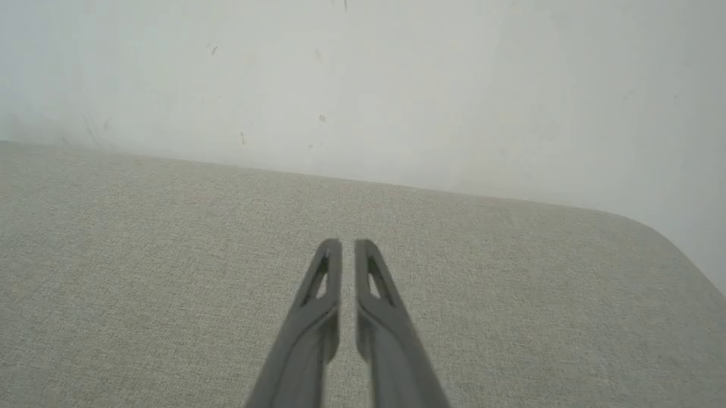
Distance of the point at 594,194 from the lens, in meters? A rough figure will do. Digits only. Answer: 0.56
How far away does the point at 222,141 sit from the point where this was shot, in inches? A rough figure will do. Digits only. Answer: 23
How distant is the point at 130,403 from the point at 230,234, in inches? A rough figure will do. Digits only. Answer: 7
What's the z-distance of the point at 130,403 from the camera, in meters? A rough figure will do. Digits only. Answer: 0.21
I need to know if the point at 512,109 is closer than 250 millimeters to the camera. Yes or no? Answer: No.
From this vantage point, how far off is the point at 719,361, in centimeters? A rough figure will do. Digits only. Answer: 28
